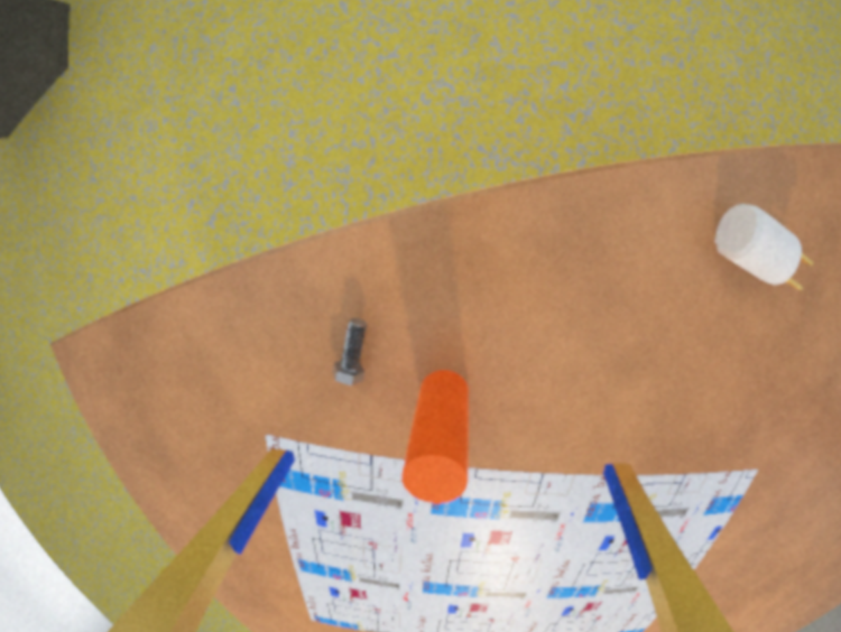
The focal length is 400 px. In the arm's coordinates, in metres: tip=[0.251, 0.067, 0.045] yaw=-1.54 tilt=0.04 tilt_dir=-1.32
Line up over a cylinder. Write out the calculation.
Cylinder: at (439, 439)
Going straight down, the gripper lands at: (453, 366)
Error right in the picture ≈ -0.002 m
Error up in the picture ≈ -0.003 m
Picture right, in the arm's axes = (cos(yaw), sin(yaw)) = (cos(-1.54), sin(-1.54)) = (0.031, -1.000)
Picture up, in the arm's axes = (-sin(yaw), cos(yaw)) = (1.000, 0.031)
Move = error right * picture right + error up * picture up = -0.002 * (0.031, -1.000) + (-0.003) * (1.000, 0.031) = (-0.003, 0.002) m
Goal = tip + move = (0.251, 0.067) + (-0.003, 0.002) = (0.248, 0.069) m
Length of the move = sqrt((-0.003)^2 + 0.002^2) = 0.004 m
Already lined up (within 0.02 m)? 0.004 < 0.02, so yes
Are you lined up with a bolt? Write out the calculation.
Bolt: at (351, 363)
Going straight down, the gripper lands at: (453, 366)
Error right in the picture ≈ -0.043 m
Error up in the picture ≈ 0.004 m
Picture right, in the arm's axes = (cos(yaw), sin(yaw)) = (cos(-1.54), sin(-1.54)) = (0.031, -1.000)
Picture up, in the arm's axes = (-sin(yaw), cos(yaw)) = (1.000, 0.031)
Move = error right * picture right + error up * picture up = -0.043 * (0.031, -1.000) + 0.004 * (1.000, 0.031) = (0.003, 0.043) m
Goal = tip + move = (0.251, 0.067) + (0.003, 0.043) = (0.254, 0.110) m
Length of the move = sqrt(0.003^2 + 0.043^2) = 0.043 m
Lined up (within 0.02 m)? 0.043 >= 0.02, so no
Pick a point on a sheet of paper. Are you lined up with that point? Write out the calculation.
Sheet of paper: at (480, 548)
Going straight down, the gripper lands at: (453, 366)
Error right in the picture ≈ 0.015 m
Error up in the picture ≈ -0.125 m
Picture right, in the arm's axes = (cos(yaw), sin(yaw)) = (cos(-1.54), sin(-1.54)) = (0.031, -1.000)
Picture up, in the arm's axes = (-sin(yaw), cos(yaw)) = (1.000, 0.031)
Move = error right * picture right + error up * picture up = 0.015 * (0.031, -1.000) + (-0.125) * (1.000, 0.031) = (-0.125, -0.019) m
Goal = tip + move = (0.251, 0.067) + (-0.125, -0.019) = (0.126, 0.048) m
Length of the move = sqrt((-0.125)^2 + (-0.019)^2) = 0.126 m
Lined up (within 0.02 m)? 0.126 >= 0.02, so no
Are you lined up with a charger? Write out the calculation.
Charger: at (760, 244)
Going straight down, the gripper lands at: (453, 366)
Error right in the picture ≈ 0.119 m
Error up in the picture ≈ 0.063 m
Picture right, in the arm's axes = (cos(yaw), sin(yaw)) = (cos(-1.54), sin(-1.54)) = (0.031, -1.000)
Picture up, in the arm's axes = (-sin(yaw), cos(yaw)) = (1.000, 0.031)
Move = error right * picture right + error up * picture up = 0.119 * (0.031, -1.000) + 0.063 * (1.000, 0.031) = (0.067, -0.117) m
Goal = tip + move = (0.251, 0.067) + (0.067, -0.117) = (0.318, -0.050) m
Length of the move = sqrt(0.067^2 + (-0.117)^2) = 0.135 m
Lined up (within 0.02 m)? 0.135 >= 0.02, so no
